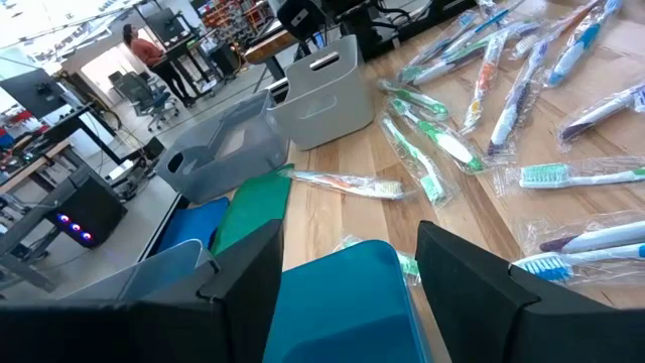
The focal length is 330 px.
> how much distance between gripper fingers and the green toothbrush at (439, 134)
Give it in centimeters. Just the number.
28.4
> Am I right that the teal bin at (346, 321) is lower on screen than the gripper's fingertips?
yes
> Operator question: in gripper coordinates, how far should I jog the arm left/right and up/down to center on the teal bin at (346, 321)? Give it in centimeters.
0.5 right, 11.7 down
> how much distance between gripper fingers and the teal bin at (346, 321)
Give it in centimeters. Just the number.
14.7
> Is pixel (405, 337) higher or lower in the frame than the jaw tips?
lower
